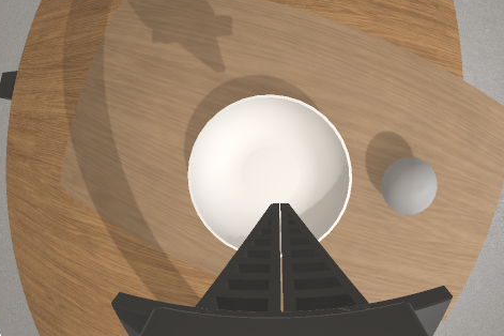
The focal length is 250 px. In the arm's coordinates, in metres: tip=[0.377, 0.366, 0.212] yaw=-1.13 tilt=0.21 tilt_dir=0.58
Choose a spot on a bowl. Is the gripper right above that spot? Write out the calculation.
Bowl: at (269, 167)
Spot straight below the gripper: (283, 176)
Error right in the picture ≈ -0.016 m
Error up in the picture ≈ 0.010 m
Picture right, in the arm's axes = (cos(yaw), sin(yaw)) = (cos(-1.13), sin(-1.13)) = (0.427, -0.904)
Picture up, in the arm's axes = (-sin(yaw), cos(yaw)) = (0.904, 0.427)
Move = error right × picture right + error up × picture up = -0.016 × (0.427, -0.904) + 0.010 × (0.904, 0.427) = (0.002, 0.019) m
New position = tip + move = (0.377, 0.366) + (0.002, 0.019) = (0.379, 0.385) m
Distance to move = √(0.002² + 0.019²) = 0.019 m
Lined up (within 0.02 m)? 0.019 < 0.02, so yes
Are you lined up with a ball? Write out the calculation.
Ball: at (409, 185)
Spot straight below the gripper: (283, 176)
Error right in the picture ≈ 0.129 m
Error up in the picture ≈ -0.009 m
Picture right, in the arm's axes = (cos(yaw), sin(yaw)) = (cos(-1.13), sin(-1.13)) = (0.427, -0.904)
Picture up, in the arm's axes = (-sin(yaw), cos(yaw)) = (0.904, 0.427)
Move = error right × picture right + error up × picture up = 0.129 × (0.427, -0.904) + (-0.009) × (0.904, 0.427) = (0.047, -0.120) m
New position = tip + move = (0.377, 0.366) + (0.047, -0.120) = (0.424, 0.246) m
Distance to move = √(0.047² + (-0.120)²) = 0.129 m
Lined up (within 0.02 m)? 0.129 ≥ 0.02, so no
